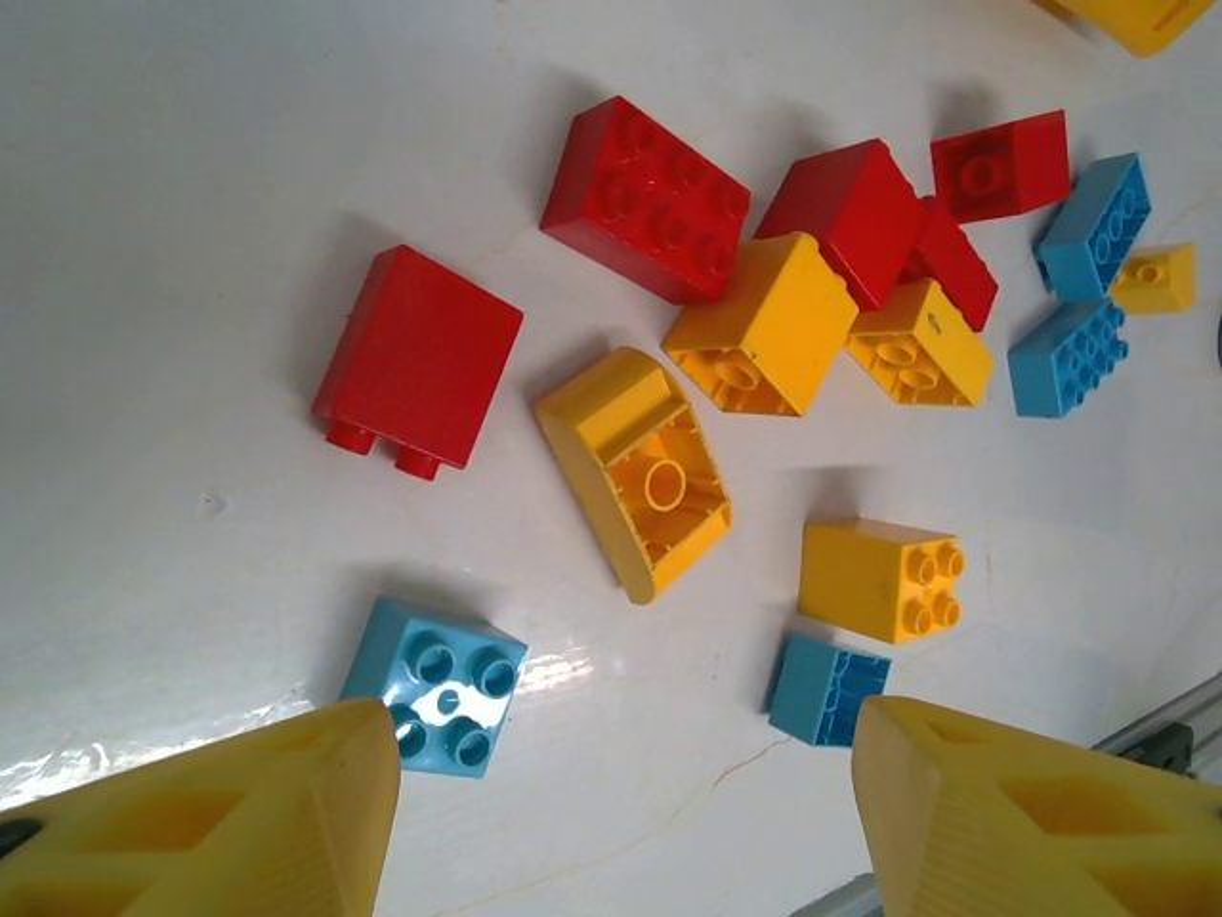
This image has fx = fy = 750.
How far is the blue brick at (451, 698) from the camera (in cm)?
16.9
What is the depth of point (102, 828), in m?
0.064
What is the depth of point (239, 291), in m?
0.149
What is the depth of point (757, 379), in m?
0.205
